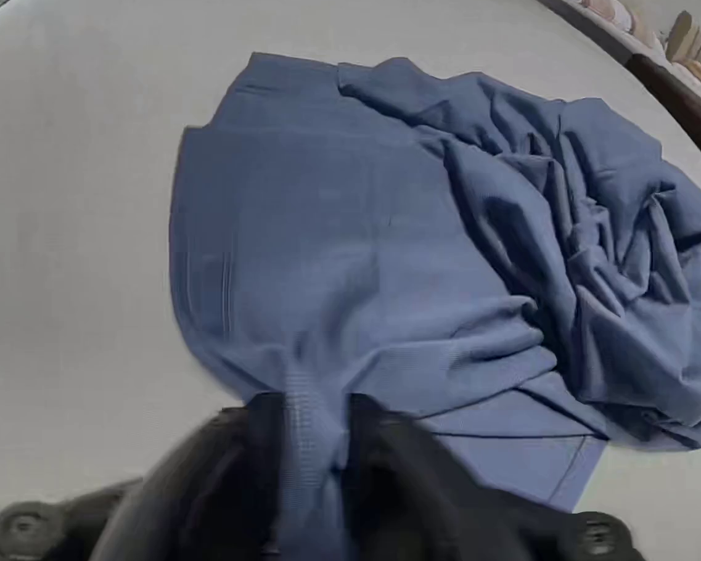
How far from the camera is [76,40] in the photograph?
0.719 feet

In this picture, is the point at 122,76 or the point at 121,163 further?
the point at 122,76

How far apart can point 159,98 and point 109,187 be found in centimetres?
8.1

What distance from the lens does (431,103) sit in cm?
20.9

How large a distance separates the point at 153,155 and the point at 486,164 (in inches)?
7.10

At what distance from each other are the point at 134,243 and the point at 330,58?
0.679ft

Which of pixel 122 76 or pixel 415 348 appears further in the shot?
pixel 122 76

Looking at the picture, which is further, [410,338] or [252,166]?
[252,166]

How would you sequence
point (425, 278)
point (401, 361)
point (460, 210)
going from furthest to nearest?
point (460, 210) → point (425, 278) → point (401, 361)

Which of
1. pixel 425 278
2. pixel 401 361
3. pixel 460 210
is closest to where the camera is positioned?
pixel 401 361

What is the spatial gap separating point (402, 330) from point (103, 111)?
0.733ft

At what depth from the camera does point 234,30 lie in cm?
24.9

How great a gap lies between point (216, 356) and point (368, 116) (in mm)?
160

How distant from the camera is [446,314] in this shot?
0.470 feet

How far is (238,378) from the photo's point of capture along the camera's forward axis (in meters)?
0.116

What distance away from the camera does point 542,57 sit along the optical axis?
0.383 meters

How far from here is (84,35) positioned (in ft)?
0.743

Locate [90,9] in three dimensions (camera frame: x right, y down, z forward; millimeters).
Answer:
(-330, -345, 269)

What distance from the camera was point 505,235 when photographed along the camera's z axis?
16.9 centimetres

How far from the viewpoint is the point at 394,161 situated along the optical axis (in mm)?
180

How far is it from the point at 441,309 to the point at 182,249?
0.367ft

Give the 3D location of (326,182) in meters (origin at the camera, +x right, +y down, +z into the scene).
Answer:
(-0.011, -0.048, 0.165)

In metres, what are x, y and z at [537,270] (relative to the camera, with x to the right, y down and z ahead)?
(0.093, -0.003, 0.160)
